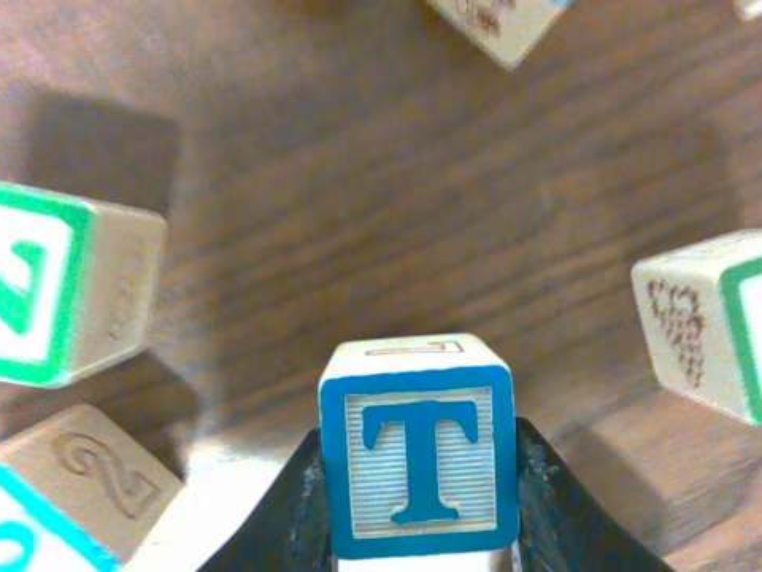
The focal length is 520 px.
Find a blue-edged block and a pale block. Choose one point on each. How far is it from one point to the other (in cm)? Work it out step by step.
Blue-edged block: at (419, 482), depth ~ 7.9 cm
Pale block: at (761, 299), depth ~ 8.9 cm
Offset across the image ~ 6.6 cm
Depth offset = 8.9 - 7.9 = 1.0 cm
Straight-line distance = sqrt(offset across the image**2 + depth offset**2) = sqrt(6.6**2 + 1.0**2) = 6.7 cm
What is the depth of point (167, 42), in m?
0.11
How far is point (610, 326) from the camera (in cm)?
11.9
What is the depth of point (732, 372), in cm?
9.2
